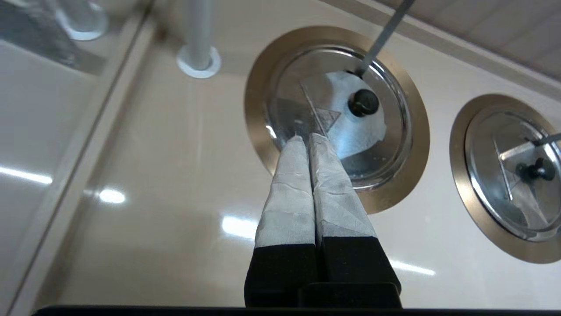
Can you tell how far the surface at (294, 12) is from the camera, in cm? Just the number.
47.4
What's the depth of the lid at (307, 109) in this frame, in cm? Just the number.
41.5
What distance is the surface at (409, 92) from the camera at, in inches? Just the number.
19.0
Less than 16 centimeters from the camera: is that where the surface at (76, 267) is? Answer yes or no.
no
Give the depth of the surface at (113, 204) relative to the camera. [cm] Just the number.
32.3
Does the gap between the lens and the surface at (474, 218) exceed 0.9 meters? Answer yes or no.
no
